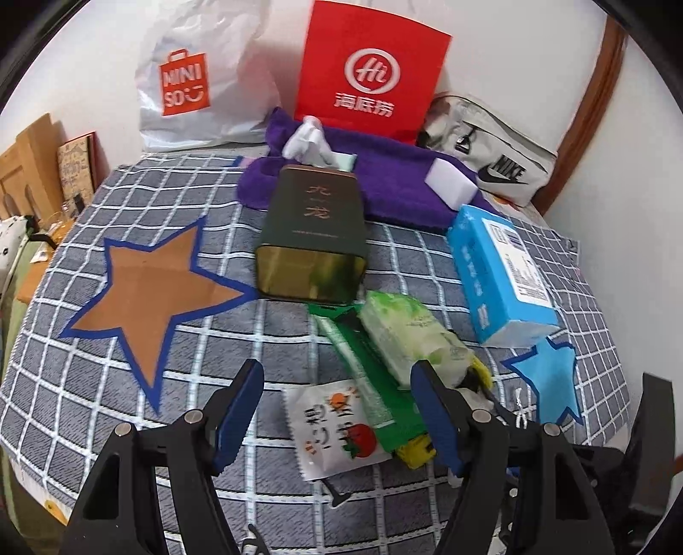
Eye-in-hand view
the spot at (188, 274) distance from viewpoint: 20.7 cm
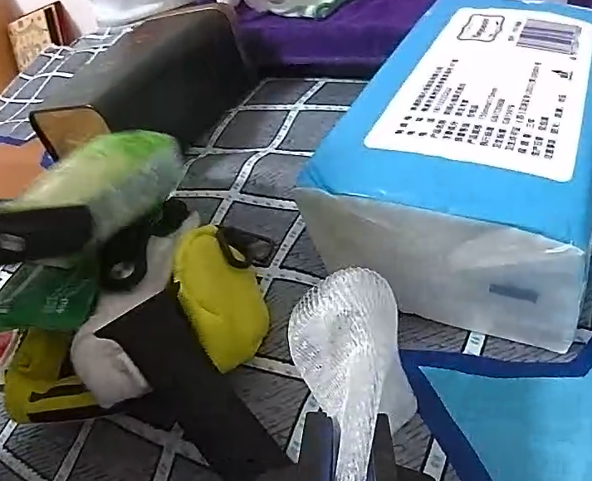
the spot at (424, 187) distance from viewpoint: 13.7 cm
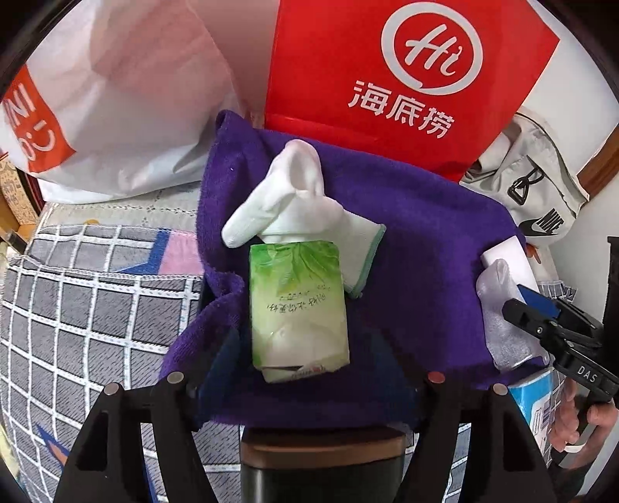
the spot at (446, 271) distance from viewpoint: 20.0 cm
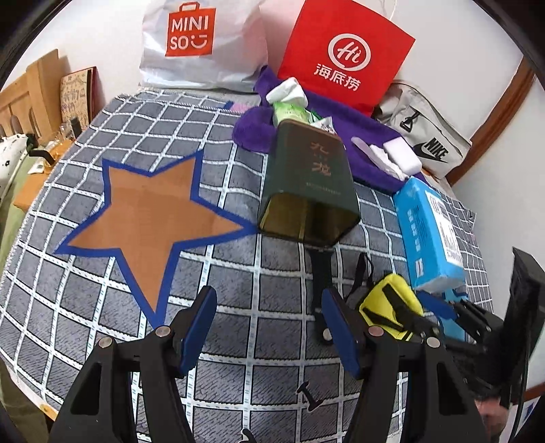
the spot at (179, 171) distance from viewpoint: 20.4 cm
